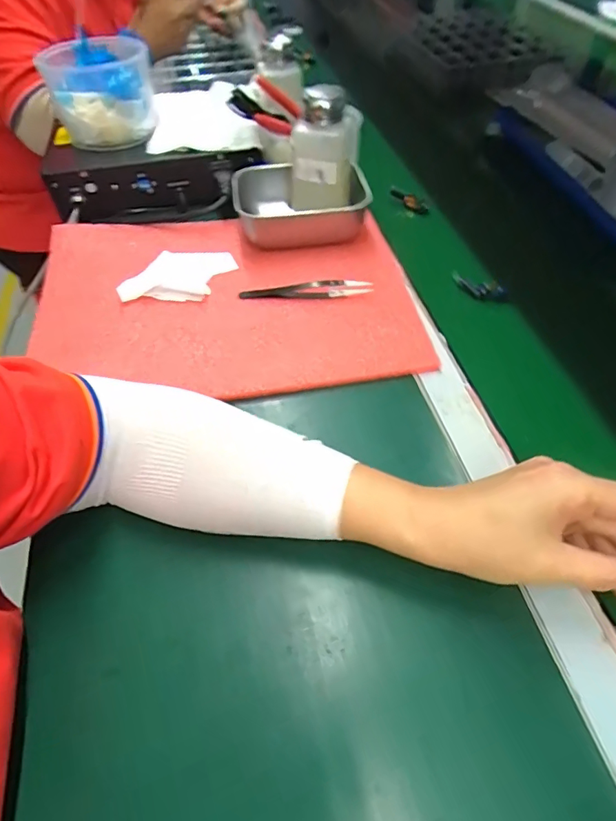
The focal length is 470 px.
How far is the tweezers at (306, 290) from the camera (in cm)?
44.7
